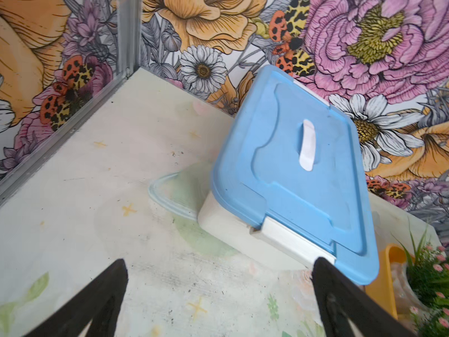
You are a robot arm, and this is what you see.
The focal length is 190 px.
distance camera the blue lid
(Unit: m) Roughly is fine. About 0.23 m
How far must the arm move sideways so the gripper is aligned with the blue lid, in m? Roughly is fine. Right 0.05 m
